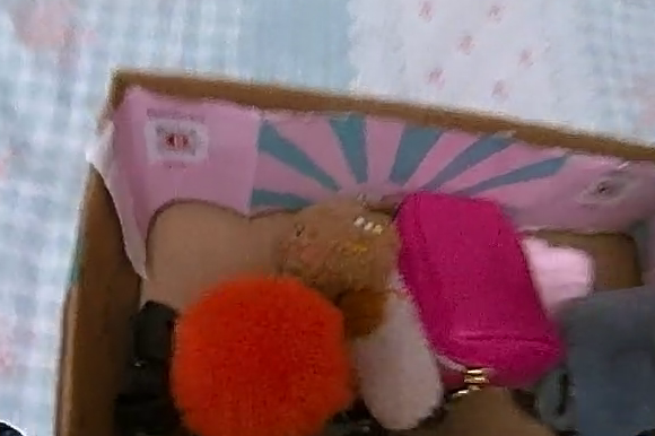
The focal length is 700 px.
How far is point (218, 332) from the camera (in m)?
0.266
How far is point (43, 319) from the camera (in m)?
0.336
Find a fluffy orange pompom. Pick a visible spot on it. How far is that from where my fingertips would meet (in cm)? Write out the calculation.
Where the fingertips would meet: pixel (325, 419), depth ≈ 13.1 cm
Fluffy orange pompom: pixel (260, 365), depth ≈ 26.4 cm
Ahead = object depth − fingertip depth = 26.4 − 13.1 = 13.3 cm
Right of the fingertips ≈ -2.5 cm
Down from the fingertips ≈ 1.4 cm
Straight-line distance = √(ahead² + right² + down²) = √(13.3² + (-2.5)² + 1.4²) = 13.6 cm
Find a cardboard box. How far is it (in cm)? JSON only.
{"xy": [172, 228], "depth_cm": 36.3}
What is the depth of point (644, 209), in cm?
37.6
